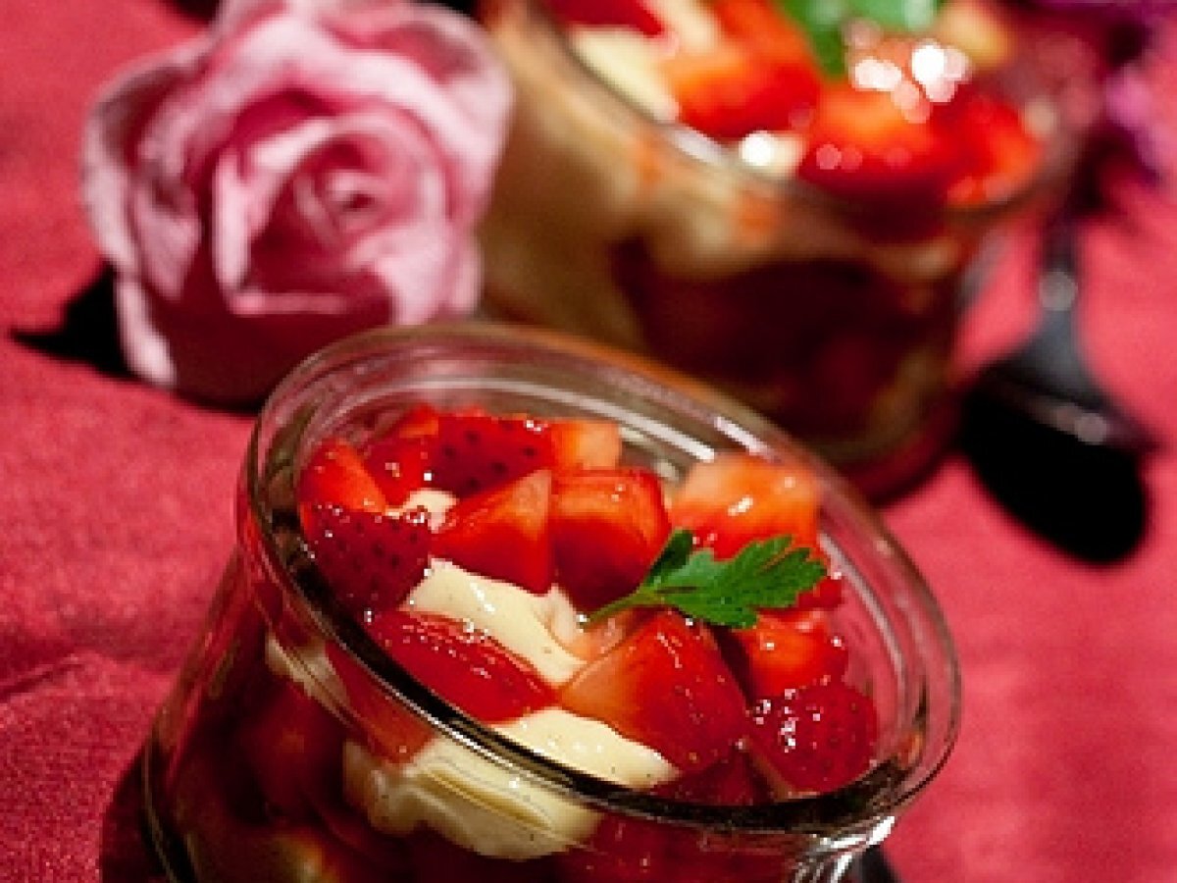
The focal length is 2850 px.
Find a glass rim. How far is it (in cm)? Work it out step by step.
Pixel: (520, 755)
Edges: (267, 402), (920, 785)
Span in pixels = √((920 − 267)² + (785 − 402)²) = 757 px
Physical span ≈ 8.2 cm
Distance from the camera = focal length × physical span / span in pixels = 2850 × 8.2 / 757 = 30.9 cm
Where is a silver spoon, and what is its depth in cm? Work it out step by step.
Pixel: (1061, 361)
Edges: (1048, 225), (1085, 443)
Span in pixels = √((1085 − 1048)² + (443 − 225)²) = 221 px
Physical span ≈ 3.8 cm
Distance from the camera = focal length × physical span / span in pixels = 2850 × 3.8 / 221 = 49.0 cm
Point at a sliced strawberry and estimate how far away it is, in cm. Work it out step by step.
Pixel: (514, 448)
Edges: (434, 453), (620, 441)
Span in pixels = √((620 − 434)² + (453 − 441)²) = 186 px
Physical span ≈ 2.2 cm
Distance from the camera = focal length × physical span / span in pixels = 2850 × 2.2 / 186 = 33.7 cm
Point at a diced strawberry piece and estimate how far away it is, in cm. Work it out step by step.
Pixel: (463, 664)
Edges: (373, 619), (545, 706)
Span in pixels = √((545 − 373)² + (706 − 619)²) = 193 px
Physical span ≈ 2.1 cm
Distance from the camera = focal length × physical span / span in pixels = 2850 × 2.1 / 193 = 31.0 cm
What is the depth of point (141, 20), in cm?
46.4
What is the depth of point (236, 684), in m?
0.314
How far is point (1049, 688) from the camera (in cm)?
42.6
